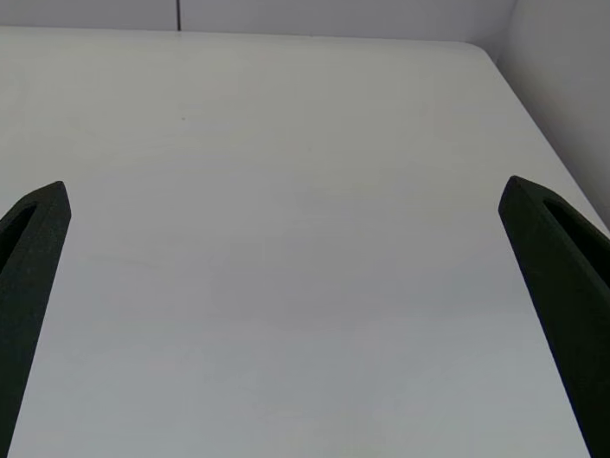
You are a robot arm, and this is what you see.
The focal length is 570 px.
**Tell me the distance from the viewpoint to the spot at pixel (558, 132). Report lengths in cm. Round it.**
62 centimetres

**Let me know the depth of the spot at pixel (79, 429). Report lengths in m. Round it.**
0.29 metres

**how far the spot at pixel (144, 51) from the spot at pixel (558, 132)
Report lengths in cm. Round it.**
46 centimetres

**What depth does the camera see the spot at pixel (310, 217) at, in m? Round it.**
0.46 metres

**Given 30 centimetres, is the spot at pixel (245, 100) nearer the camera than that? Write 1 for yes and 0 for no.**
0

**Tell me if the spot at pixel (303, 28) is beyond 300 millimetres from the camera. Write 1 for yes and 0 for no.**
1

